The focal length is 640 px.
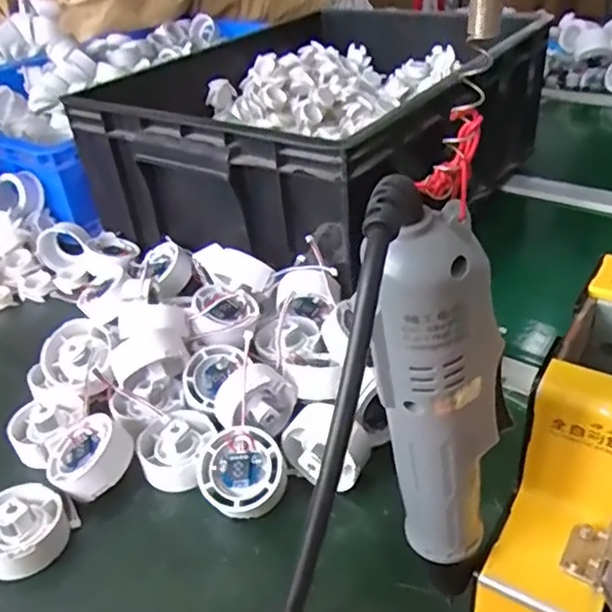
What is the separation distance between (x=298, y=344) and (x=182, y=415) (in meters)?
0.114

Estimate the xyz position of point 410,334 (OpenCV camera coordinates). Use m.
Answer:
(0.032, 0.009, 0.194)

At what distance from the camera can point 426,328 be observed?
0.192 meters

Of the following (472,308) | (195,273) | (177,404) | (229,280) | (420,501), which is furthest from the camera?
(195,273)

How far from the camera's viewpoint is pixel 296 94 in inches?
30.39

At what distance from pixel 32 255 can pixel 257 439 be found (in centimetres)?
39.5

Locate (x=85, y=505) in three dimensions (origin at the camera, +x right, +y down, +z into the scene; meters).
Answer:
(-0.148, 0.134, 0.430)

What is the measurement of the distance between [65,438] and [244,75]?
1.668 feet

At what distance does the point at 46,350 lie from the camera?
489 millimetres

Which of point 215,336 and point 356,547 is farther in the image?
point 215,336

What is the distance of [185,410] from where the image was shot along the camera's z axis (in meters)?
0.469

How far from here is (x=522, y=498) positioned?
0.311 m

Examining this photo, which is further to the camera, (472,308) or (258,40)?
(258,40)

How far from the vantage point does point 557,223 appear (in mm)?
865

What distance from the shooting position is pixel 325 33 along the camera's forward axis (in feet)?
2.822

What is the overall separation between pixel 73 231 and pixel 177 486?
1.156 ft

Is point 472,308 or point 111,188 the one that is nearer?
point 472,308

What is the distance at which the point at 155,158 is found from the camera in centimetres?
58.4

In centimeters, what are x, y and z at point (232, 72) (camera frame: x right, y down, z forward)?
(-8.7, -27.9, 76.3)

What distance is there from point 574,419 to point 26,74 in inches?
35.30

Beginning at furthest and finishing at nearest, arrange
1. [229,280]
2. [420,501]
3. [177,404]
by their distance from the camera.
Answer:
1. [229,280]
2. [177,404]
3. [420,501]

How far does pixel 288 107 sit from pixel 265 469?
0.495m

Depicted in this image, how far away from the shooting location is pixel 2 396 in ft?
1.798
